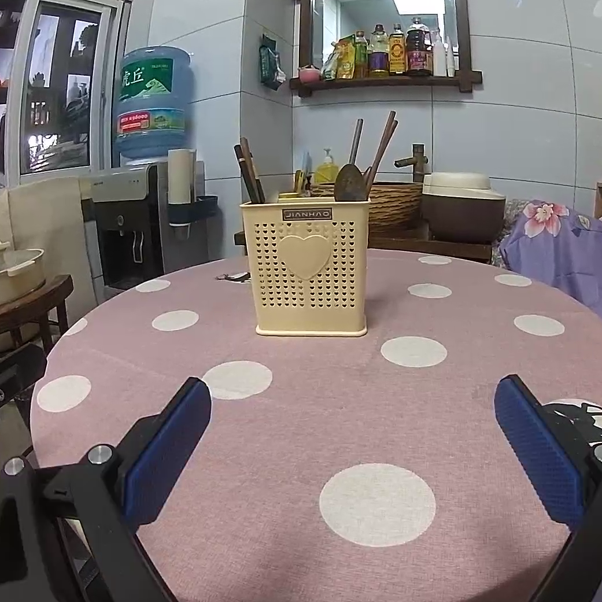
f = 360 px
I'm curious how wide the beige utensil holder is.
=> 13.0 cm
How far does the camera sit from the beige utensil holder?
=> 38.7 cm
